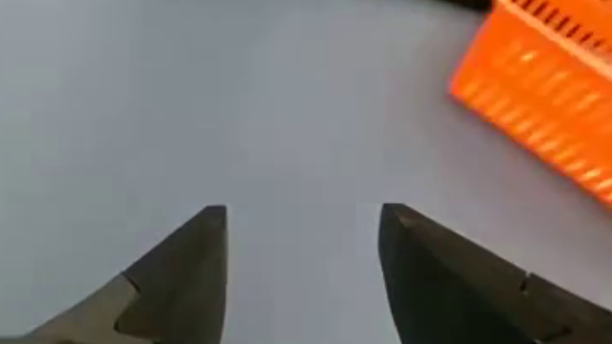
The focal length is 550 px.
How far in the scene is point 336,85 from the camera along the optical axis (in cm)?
22.8

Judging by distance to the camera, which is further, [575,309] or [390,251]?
[390,251]

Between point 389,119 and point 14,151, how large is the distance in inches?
5.62

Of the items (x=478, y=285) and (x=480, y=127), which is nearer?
(x=478, y=285)

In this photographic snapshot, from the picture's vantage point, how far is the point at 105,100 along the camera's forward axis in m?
0.177

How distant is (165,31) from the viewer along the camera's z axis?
20.4 centimetres

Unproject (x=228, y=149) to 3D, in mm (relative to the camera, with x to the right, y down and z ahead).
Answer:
(-27, -8, 188)

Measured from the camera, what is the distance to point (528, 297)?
0.235ft

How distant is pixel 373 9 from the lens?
0.269 m

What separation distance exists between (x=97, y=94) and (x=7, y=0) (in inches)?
1.95

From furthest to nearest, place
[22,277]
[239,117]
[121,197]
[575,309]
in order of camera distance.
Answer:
[239,117], [121,197], [22,277], [575,309]

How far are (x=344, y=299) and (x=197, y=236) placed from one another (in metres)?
0.098

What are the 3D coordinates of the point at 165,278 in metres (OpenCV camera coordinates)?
(-0.019, 0.014, 0.072)

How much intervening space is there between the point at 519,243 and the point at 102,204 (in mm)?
157

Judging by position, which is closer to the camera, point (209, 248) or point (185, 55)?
point (209, 248)

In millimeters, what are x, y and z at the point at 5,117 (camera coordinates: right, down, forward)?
(-92, -16, 158)

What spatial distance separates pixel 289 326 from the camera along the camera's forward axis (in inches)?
6.46

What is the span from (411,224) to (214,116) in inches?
4.43

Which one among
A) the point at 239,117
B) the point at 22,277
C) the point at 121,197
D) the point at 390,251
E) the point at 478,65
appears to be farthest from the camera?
the point at 478,65

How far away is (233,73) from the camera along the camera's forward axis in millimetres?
207

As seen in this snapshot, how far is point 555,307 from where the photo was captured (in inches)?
2.73

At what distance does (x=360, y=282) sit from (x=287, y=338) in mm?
33

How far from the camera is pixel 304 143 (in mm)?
204
